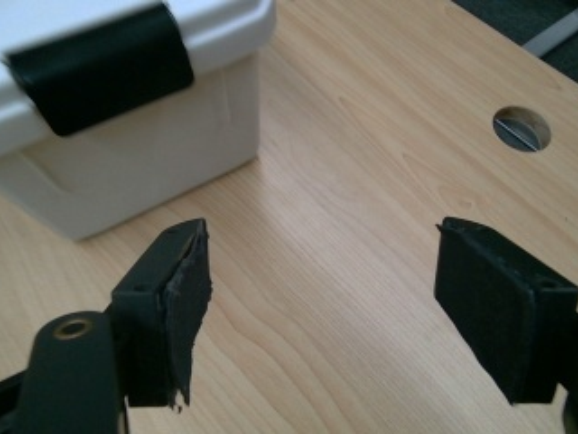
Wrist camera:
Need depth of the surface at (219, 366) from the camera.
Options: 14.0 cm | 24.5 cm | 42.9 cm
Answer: 24.5 cm
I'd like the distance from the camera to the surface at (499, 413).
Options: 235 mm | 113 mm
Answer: 235 mm
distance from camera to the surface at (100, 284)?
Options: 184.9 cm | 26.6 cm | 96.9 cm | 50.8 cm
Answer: 26.6 cm
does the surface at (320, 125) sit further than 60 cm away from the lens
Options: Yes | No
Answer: No
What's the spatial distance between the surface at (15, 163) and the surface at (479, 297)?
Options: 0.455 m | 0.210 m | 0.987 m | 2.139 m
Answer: 0.210 m
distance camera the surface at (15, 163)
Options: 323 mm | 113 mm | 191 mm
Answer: 191 mm
